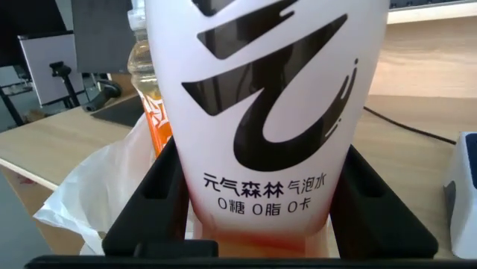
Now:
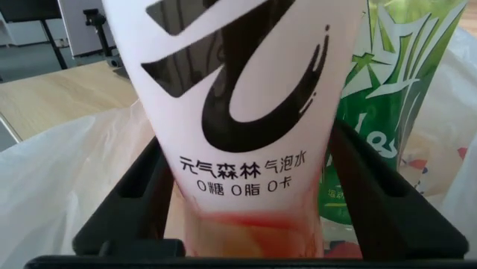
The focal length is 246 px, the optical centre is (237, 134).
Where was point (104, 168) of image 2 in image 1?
[108, 181]
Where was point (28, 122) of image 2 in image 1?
[34, 162]
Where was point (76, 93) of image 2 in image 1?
[64, 136]
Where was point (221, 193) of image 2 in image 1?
moved
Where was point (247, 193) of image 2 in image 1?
moved
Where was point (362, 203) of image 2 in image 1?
on the gripper
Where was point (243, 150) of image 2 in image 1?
moved
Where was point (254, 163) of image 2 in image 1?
moved
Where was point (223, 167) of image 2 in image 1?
moved
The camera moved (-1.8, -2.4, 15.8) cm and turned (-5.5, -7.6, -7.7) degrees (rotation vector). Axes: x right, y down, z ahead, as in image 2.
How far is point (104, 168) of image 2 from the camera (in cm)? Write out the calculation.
Same point in image 1: (108, 181)
Lens distortion: small
With the camera's turn undone = (108, 181) rotated by (5.5, 7.6, 7.7) degrees = (145, 141)
Parallax in x = 145 − 104 = 41 px
Pixels from centre = 145 − 237 = -92 px
Depth = (focal length × move right − pixels from centre × move ahead) ÷ parallax = (246 × (-1.8) − (-92) × 15.8) ÷ 41 = (-442.8 − (-1453.6)) ÷ 41 = 1010.8 ÷ 41 = 24.7 cm
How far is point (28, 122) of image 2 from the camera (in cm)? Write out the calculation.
Same point in image 1: (34, 162)
Lens distortion: small
With the camera's turn undone = (34, 162) rotated by (5.5, 7.6, 7.7) degrees = (84, 114)
Parallax in x = 84 − 28 = 56 px
Pixels from centre = 84 − 237 = -153 px
Depth = (focal length × move right − pixels from centre × move ahead) ÷ parallax = (246 × (-1.8) − (-153) × 15.8) ÷ 56 = (-442.8 − (-2417.4)) ÷ 56 = 1974.6 ÷ 56 = 35.3 cm
